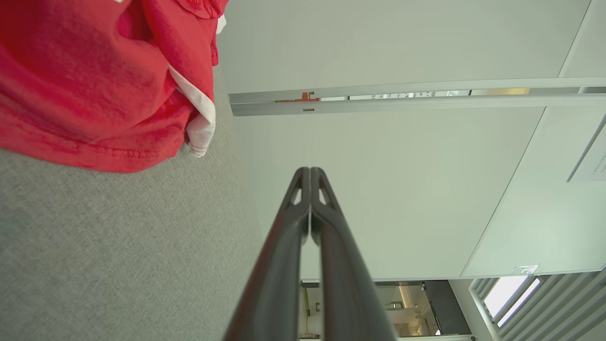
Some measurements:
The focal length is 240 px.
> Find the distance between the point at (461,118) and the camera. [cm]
71.9 cm
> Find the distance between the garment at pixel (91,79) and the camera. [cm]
11.8 cm
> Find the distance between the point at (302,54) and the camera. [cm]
64.2 cm
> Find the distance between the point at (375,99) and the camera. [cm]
70.4 cm
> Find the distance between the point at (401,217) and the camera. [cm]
97.0 cm
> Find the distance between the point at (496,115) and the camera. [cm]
69.3 cm
